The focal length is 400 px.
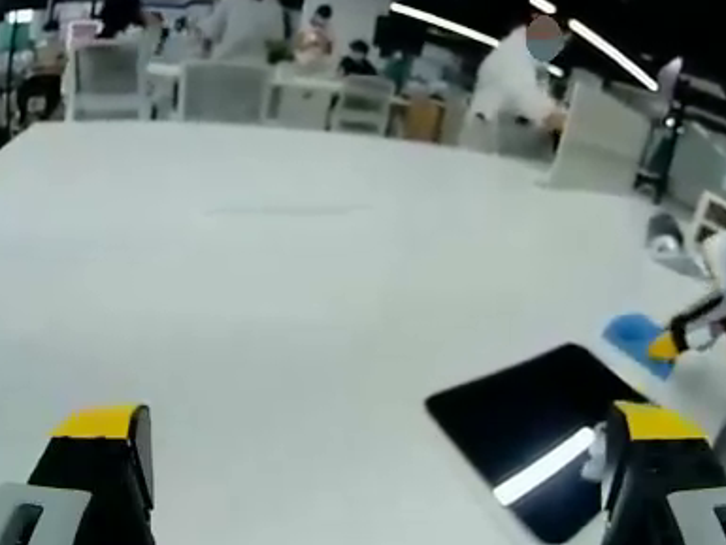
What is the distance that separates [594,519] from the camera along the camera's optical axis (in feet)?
0.686

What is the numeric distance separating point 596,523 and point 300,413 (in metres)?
0.231

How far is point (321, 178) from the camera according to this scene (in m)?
0.755

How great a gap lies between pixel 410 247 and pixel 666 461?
0.497 meters

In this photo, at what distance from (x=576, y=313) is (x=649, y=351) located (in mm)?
118

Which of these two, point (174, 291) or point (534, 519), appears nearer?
point (534, 519)

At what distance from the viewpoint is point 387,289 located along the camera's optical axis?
44.4 cm

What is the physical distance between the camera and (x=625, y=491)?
65 millimetres

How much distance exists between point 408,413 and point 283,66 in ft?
11.357

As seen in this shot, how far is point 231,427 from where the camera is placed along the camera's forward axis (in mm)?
245

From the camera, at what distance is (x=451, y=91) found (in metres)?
4.537

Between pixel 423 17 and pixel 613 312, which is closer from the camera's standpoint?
pixel 613 312

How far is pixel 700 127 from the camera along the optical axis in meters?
3.947

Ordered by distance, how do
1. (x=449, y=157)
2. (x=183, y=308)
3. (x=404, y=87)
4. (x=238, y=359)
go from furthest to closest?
(x=404, y=87) → (x=449, y=157) → (x=183, y=308) → (x=238, y=359)

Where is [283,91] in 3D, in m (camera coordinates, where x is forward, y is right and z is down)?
(2.851, -0.627, -1.400)

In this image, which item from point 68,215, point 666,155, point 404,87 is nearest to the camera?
point 68,215

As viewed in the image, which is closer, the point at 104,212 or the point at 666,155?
the point at 104,212

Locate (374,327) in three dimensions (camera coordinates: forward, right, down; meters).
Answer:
(0.379, 0.011, 0.052)

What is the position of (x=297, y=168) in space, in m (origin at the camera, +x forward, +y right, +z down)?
(0.780, -0.134, -0.207)

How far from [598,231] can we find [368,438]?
0.860 meters

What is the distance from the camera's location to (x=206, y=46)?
6.955ft

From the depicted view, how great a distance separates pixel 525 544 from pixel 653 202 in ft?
6.569

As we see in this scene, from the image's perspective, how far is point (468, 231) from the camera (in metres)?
0.665
